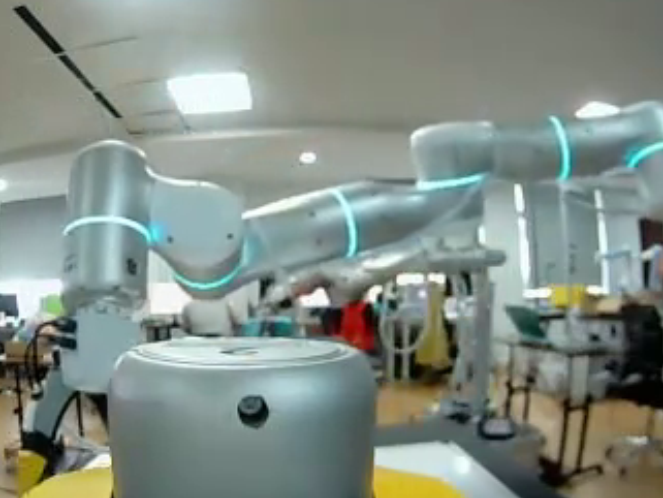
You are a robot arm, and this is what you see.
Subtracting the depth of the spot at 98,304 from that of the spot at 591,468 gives 1.55 meters.
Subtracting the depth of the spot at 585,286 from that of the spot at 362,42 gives -1.84 meters.
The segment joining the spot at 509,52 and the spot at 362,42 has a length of 1.09 meters.
